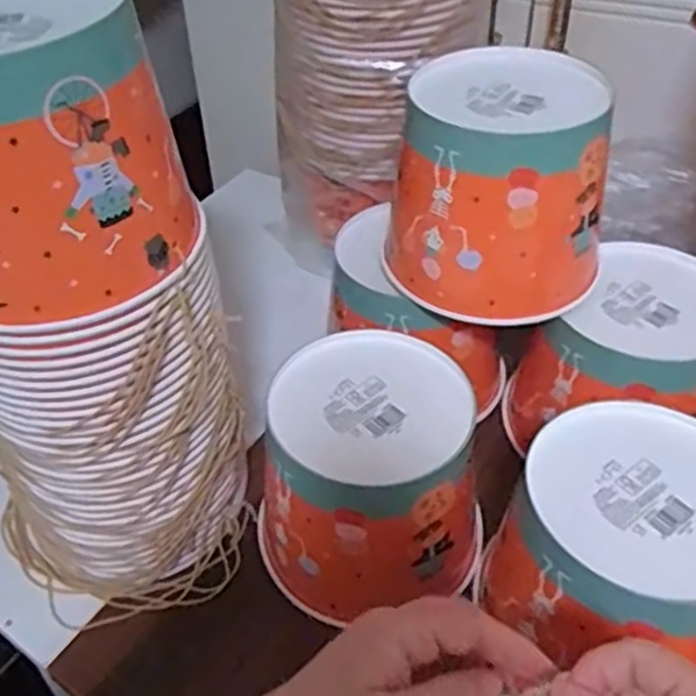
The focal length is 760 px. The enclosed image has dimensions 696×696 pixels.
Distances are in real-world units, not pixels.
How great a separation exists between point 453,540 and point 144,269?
0.860 feet

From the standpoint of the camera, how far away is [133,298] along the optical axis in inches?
15.16

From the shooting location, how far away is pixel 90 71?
0.333 m

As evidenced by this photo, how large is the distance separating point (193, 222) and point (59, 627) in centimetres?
30.5

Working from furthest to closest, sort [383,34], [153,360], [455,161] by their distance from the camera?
[383,34] > [455,161] > [153,360]

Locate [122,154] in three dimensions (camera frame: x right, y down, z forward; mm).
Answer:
(-108, -93, 350)

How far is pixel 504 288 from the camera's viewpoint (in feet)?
1.697

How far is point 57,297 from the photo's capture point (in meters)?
0.366

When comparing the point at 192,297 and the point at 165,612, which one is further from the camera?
the point at 165,612

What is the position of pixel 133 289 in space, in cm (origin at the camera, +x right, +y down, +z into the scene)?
(-11.2, -3.1, 38.4)

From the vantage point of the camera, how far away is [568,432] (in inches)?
18.55

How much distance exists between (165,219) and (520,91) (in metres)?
0.266

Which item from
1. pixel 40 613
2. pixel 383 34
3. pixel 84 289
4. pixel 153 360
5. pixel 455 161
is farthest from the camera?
pixel 383 34

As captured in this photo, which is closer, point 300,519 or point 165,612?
point 300,519

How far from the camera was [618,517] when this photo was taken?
43.3cm

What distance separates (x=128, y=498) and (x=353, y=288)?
23.1cm

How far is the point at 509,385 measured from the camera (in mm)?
668

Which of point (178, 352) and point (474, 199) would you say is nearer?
point (178, 352)

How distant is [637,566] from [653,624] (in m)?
0.028

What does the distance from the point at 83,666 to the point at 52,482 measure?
5.40 inches

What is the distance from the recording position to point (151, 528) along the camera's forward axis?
49.7 centimetres

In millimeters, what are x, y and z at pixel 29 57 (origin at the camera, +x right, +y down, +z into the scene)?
(-133, -122, 301)

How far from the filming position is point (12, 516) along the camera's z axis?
58.1 centimetres
